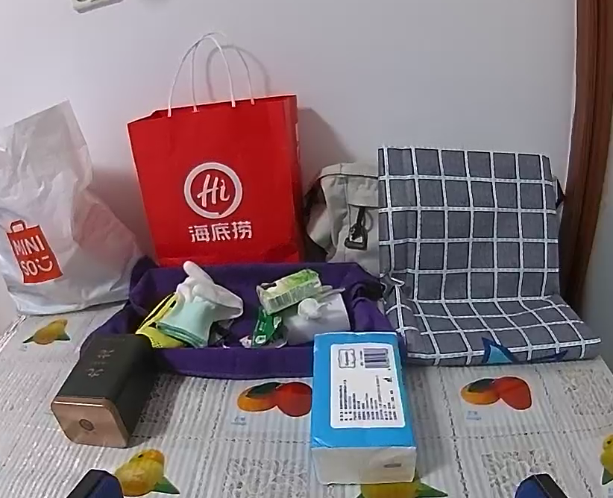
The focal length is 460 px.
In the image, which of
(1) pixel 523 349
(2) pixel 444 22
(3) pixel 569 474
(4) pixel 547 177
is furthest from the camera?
(2) pixel 444 22

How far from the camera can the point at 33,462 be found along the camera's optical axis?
40.3cm

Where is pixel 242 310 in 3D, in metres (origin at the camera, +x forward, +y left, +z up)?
(0.637, 0.090, -0.085)

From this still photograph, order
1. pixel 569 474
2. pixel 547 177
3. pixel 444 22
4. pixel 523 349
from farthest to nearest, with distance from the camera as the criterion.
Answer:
1. pixel 444 22
2. pixel 547 177
3. pixel 523 349
4. pixel 569 474

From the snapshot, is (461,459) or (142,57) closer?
(461,459)

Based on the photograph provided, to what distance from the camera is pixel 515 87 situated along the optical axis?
0.692 metres

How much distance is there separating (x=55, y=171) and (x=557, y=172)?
815mm

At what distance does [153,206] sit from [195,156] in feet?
0.344

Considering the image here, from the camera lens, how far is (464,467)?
14.84 inches

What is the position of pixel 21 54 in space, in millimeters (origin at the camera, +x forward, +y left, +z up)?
(674, 511, 385)

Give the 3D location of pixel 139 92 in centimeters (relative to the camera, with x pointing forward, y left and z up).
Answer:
(71.4, 27.7, 27.6)

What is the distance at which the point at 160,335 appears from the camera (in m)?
0.546

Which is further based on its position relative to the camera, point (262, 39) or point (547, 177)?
point (262, 39)

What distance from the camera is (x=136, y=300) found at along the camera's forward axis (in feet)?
2.088

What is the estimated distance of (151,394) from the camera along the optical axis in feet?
1.638

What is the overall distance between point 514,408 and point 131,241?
1.975ft

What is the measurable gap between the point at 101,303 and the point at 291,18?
0.536 meters

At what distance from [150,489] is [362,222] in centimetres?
45.7

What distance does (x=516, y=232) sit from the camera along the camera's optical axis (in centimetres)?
61.0

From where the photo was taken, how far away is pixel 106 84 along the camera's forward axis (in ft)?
2.319

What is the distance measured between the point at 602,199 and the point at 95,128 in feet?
2.920

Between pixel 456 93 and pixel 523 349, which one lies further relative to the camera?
pixel 456 93

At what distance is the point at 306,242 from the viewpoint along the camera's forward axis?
2.367ft
